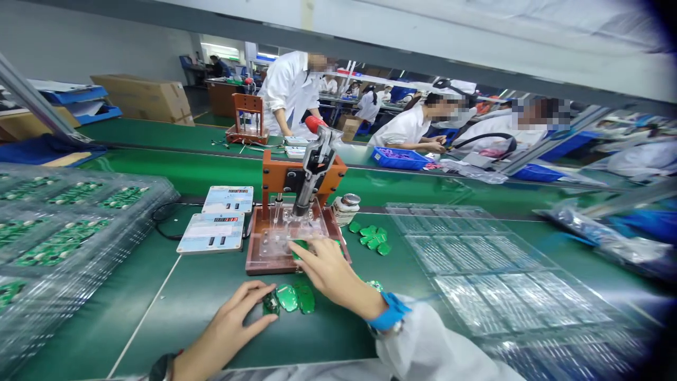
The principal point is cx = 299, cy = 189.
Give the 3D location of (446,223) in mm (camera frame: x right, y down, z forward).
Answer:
(474, 147, 534)

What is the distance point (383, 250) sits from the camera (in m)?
0.411

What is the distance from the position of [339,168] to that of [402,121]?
1.145 m

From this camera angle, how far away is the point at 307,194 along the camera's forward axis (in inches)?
8.96

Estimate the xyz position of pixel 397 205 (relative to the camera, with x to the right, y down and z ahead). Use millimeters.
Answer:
(327, 75, 552)

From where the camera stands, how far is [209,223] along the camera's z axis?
1.261 ft

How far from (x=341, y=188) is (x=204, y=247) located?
5.166ft

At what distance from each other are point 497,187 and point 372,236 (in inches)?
43.66

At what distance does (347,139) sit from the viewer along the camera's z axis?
3.434 metres

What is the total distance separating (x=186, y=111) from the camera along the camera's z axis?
2.009 m

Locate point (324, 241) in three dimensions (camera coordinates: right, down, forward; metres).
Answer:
(0.041, 0.116, 0.272)

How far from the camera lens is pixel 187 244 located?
338 millimetres

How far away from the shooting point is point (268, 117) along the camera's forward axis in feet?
3.842

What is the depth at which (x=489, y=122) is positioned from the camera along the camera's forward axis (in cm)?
124.4

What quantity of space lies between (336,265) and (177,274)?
0.995ft

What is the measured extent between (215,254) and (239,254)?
5.0cm

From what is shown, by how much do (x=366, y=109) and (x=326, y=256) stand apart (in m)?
4.010

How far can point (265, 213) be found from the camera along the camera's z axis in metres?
0.317
